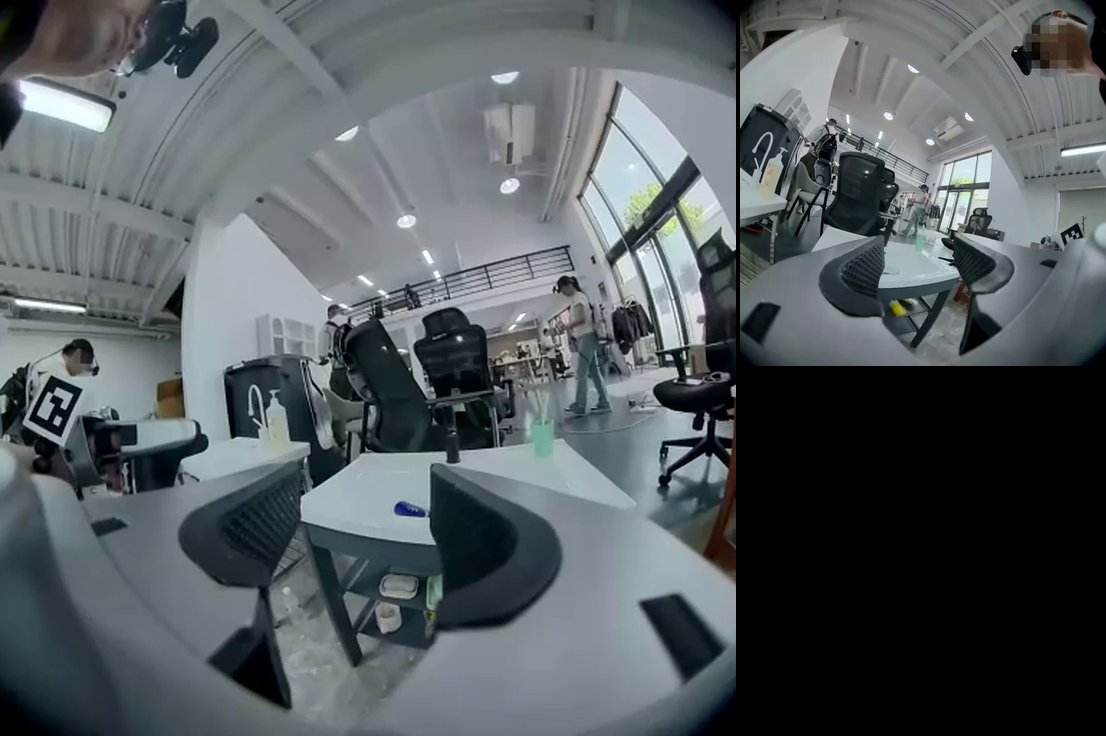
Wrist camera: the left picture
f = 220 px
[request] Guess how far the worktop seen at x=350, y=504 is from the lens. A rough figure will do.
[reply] 0.5m
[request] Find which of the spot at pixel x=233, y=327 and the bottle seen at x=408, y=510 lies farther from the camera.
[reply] The spot at pixel x=233, y=327
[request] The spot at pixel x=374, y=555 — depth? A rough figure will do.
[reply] 0.4m
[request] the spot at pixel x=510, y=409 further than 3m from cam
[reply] No
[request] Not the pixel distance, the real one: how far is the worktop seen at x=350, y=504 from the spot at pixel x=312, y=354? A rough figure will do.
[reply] 3.1m
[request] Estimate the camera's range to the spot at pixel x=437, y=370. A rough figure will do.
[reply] 1.4m
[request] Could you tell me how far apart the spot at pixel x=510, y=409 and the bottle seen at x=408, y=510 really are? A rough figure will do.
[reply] 1.3m
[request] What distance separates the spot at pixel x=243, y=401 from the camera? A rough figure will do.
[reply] 1.5m
